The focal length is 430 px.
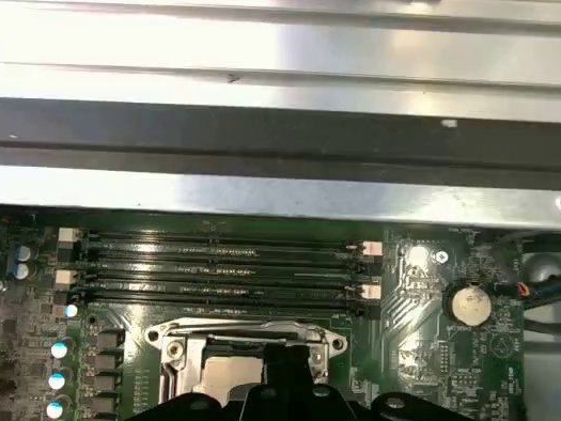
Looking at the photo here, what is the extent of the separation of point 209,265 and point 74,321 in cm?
7.4

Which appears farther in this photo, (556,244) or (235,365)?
(556,244)

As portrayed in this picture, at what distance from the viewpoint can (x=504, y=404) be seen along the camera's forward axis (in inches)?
8.25

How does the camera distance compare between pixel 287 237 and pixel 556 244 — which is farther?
pixel 556 244

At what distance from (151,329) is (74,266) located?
49 mm

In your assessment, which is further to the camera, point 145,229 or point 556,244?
point 556,244

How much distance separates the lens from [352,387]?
0.707ft

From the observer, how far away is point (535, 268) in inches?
9.30

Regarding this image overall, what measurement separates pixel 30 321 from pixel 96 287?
0.126ft

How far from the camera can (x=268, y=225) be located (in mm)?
209

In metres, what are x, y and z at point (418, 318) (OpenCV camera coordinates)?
(0.070, 0.055, 0.220)

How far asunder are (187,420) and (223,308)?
0.113 meters

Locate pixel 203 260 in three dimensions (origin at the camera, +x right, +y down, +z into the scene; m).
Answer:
(-0.039, 0.025, 0.213)

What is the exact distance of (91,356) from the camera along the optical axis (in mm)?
209

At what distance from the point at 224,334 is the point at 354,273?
0.071 m

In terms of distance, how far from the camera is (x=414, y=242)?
222 mm

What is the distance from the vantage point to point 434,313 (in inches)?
8.67

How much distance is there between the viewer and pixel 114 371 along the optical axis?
208 millimetres

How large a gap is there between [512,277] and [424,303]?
0.162 feet

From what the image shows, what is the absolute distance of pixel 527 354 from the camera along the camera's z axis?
21.9 cm

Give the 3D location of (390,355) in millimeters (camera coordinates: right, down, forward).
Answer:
(55, 73, 218)
